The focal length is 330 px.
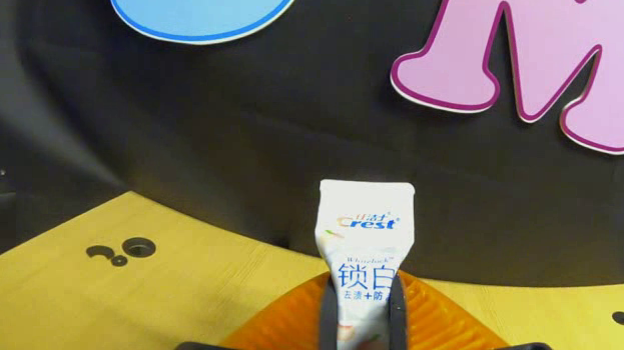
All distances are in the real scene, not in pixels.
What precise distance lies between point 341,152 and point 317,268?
0.227m

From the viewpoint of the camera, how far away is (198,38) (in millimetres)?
320

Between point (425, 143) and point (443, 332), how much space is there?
27.4 cm

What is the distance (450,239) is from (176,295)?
1.215ft

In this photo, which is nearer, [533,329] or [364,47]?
[364,47]

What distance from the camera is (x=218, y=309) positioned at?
362 mm

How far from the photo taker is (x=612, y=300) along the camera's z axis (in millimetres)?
373

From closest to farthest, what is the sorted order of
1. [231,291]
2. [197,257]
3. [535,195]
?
[535,195]
[231,291]
[197,257]

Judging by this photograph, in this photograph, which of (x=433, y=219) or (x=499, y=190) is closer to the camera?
(x=499, y=190)

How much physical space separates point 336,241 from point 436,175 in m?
0.249

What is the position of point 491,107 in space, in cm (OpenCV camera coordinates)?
(18.5, -7.7, 28.8)

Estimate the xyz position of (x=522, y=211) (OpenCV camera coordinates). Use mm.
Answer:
(261, 62, 341)

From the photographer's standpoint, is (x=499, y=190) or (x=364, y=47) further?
(x=499, y=190)

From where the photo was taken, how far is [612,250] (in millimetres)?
339

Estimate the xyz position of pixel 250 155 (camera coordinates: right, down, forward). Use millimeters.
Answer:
(-78, -27, 403)

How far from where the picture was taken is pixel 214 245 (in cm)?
48.7

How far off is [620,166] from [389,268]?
39.0 cm

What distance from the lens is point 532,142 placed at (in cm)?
29.4

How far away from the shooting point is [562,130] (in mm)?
275

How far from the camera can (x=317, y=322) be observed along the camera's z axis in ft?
0.340

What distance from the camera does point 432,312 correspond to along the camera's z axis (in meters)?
0.103

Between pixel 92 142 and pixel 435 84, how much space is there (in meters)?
0.561

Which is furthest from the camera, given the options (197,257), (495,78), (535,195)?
(197,257)
